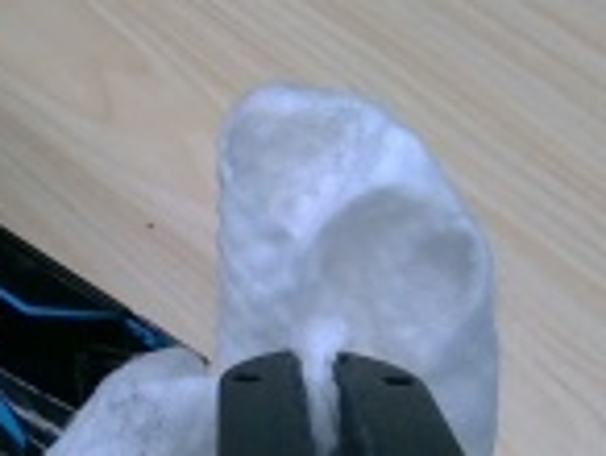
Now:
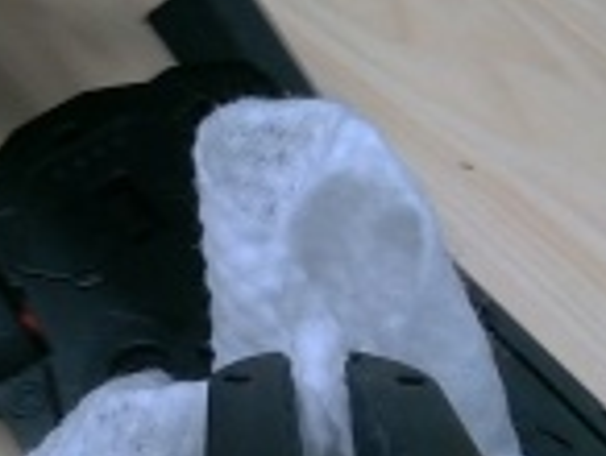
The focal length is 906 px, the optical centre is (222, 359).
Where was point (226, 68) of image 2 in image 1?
moved
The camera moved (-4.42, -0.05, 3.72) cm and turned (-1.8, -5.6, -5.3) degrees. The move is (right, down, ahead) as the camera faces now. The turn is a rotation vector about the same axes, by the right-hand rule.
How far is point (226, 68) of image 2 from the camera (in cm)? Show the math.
Match in image 1: it moved, so can't triangulate
Depth by eye ≈ 16.1 cm
